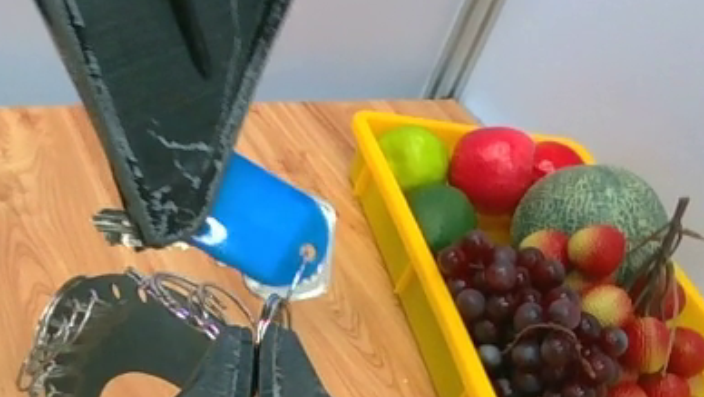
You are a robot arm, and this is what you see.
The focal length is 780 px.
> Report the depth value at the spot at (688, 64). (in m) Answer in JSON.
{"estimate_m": 0.753}
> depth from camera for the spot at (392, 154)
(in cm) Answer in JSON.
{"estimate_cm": 69.4}
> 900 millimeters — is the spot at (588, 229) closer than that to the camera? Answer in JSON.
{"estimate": true}
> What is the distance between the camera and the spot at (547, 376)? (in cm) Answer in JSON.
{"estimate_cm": 51.6}
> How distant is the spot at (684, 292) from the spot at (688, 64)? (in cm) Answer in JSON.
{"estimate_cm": 24.2}
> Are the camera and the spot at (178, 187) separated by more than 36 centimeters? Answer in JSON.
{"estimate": false}
